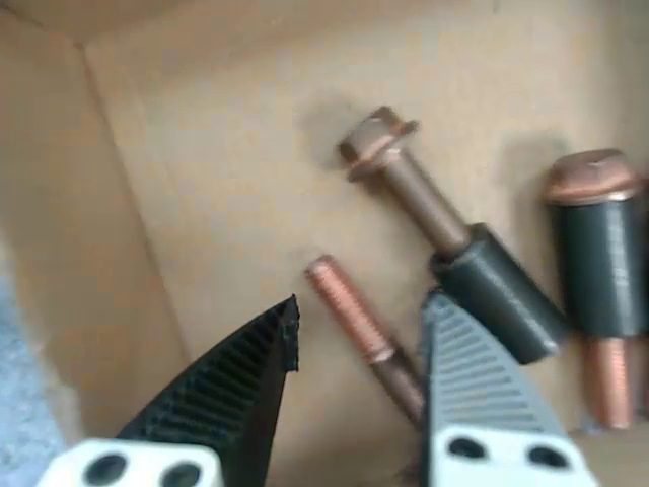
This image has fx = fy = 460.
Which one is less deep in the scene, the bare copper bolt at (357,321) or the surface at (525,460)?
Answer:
Measured from the camera, the closer of the bare copper bolt at (357,321) and the surface at (525,460) is the surface at (525,460).
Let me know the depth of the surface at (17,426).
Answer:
The estimated depth of the surface at (17,426) from the camera is 13.3 cm.
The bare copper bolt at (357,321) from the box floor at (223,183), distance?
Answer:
The actual distance between the bare copper bolt at (357,321) and the box floor at (223,183) is close to 5.2 cm.
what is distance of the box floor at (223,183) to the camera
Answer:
Looking through the camera, the box floor at (223,183) is about 12.4 cm away.
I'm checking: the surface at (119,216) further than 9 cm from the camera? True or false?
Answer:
true
